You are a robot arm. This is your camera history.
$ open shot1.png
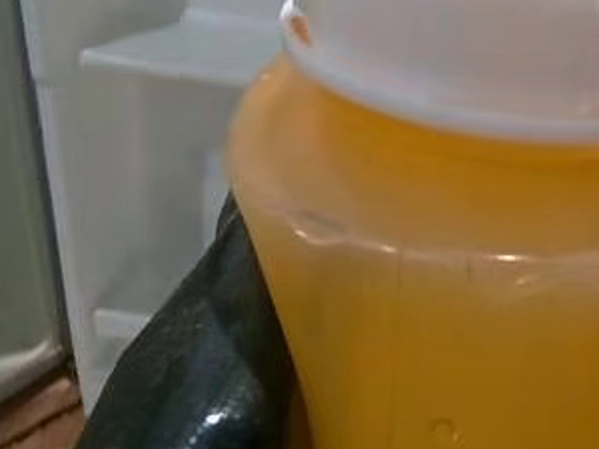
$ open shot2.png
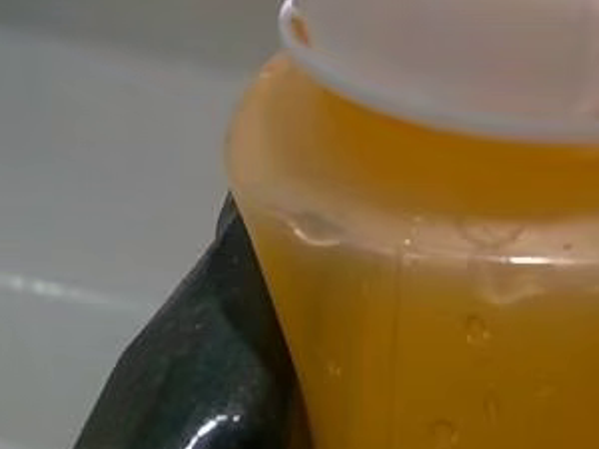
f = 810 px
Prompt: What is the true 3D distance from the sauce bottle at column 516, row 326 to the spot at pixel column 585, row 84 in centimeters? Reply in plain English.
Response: Somewhere around 1.7 centimeters.

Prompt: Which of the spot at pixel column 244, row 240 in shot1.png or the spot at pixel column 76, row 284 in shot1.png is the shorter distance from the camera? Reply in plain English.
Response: The spot at pixel column 244, row 240 in shot1.png sits closer.

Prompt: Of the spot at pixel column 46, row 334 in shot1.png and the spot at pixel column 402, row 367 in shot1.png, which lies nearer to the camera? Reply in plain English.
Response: The spot at pixel column 402, row 367 in shot1.png is nearer.

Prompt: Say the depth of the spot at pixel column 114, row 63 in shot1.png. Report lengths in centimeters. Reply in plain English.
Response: Roughly 52.0 centimeters.

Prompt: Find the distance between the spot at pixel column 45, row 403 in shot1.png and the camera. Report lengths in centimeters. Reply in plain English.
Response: 85.3 centimeters.

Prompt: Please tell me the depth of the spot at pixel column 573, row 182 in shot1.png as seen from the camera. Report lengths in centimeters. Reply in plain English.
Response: It's about 5.4 centimeters away.

